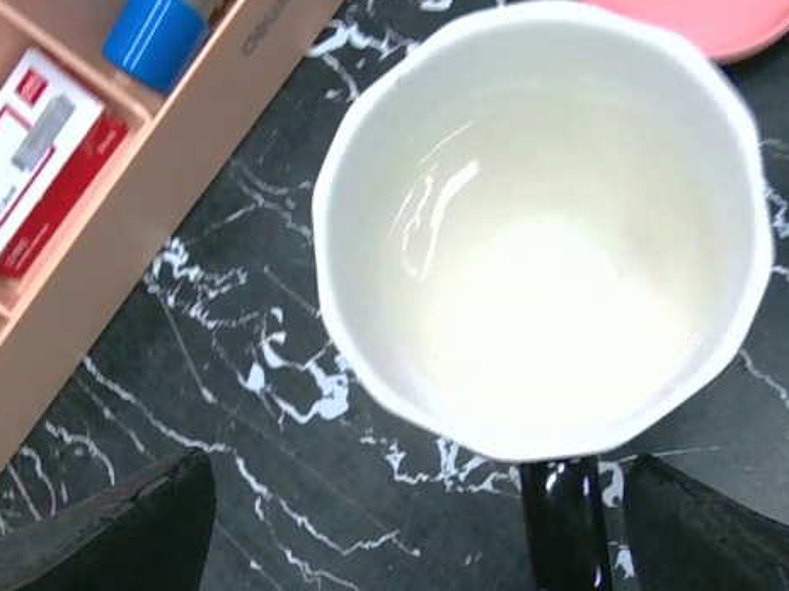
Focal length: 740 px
### Moving the white cup seen at <539, 206> the greatest distance sideways to touch a side border, which border, right or left, would it touch?
Left

### Splitting the image down the middle and listing items per half, on which half's list, right or left, does the white cup seen at <539, 206> appear?
Right

